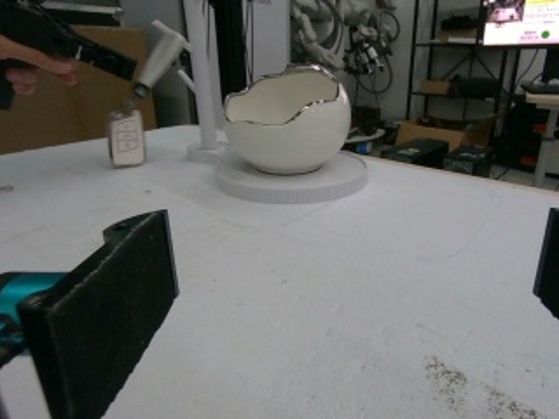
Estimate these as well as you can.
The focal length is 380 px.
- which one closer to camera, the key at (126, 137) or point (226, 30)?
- The key at (126, 137).
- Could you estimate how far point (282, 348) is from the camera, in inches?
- Roughly 7.3 inches.
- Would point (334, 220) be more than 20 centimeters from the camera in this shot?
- Yes.
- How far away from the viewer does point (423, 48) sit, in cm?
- Roughly 298.5 centimeters.
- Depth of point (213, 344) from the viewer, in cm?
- Roughly 19.2 centimeters.
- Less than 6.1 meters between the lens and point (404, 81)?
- Yes.
